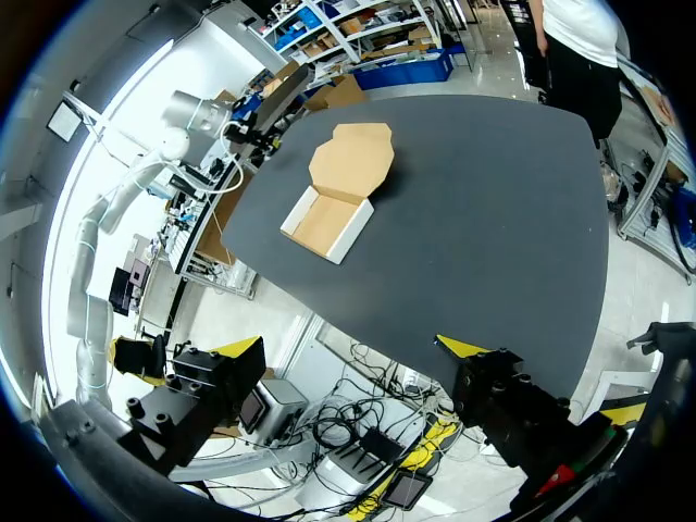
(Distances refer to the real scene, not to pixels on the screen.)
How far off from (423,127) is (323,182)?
0.30m

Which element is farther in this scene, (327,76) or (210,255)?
(327,76)

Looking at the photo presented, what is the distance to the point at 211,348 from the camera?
6.519 feet

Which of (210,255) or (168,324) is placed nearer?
(210,255)

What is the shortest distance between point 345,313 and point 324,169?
14.22 inches

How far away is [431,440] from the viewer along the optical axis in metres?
0.76

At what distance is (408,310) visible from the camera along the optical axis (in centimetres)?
36.4

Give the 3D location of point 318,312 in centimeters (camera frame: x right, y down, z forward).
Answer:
(-6.5, 10.4, 45.7)

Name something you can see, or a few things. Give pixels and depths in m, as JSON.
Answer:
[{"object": "box", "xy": [327, 223], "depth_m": 0.541}]

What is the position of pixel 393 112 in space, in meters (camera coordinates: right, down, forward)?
(0.132, -0.459, 0.590)

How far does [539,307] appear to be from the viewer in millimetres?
249

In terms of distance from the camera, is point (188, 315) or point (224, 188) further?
point (188, 315)

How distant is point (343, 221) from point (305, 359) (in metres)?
1.01

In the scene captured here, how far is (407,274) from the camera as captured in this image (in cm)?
38.9

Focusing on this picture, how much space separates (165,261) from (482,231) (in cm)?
366.9

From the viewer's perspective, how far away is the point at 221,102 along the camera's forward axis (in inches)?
91.72

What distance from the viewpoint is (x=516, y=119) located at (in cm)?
36.2

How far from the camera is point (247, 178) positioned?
1.65 meters
